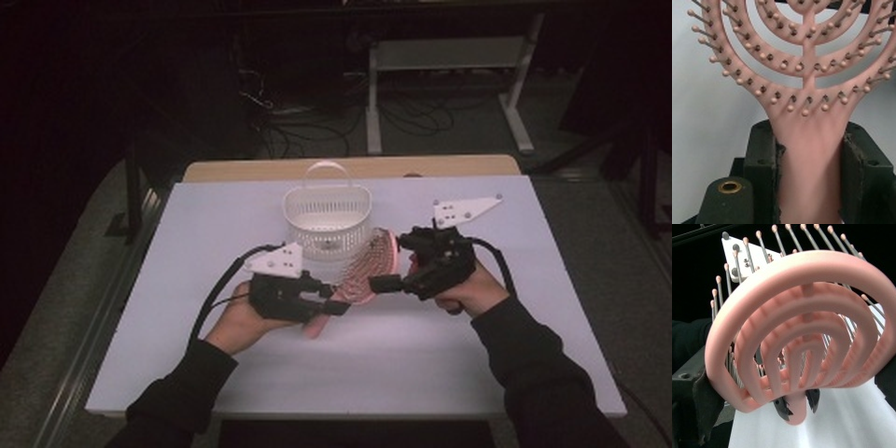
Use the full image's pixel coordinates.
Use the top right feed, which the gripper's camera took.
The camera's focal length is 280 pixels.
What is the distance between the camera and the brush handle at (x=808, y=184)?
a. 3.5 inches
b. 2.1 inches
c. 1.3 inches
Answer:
a
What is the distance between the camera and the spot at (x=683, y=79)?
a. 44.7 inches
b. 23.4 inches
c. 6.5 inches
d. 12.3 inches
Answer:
d
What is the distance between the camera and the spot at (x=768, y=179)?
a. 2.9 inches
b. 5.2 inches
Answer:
a
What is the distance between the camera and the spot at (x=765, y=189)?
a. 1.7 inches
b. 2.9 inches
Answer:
b
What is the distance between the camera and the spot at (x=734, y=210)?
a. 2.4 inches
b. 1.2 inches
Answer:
a
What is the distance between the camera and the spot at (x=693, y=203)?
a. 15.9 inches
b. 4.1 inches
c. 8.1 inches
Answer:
c
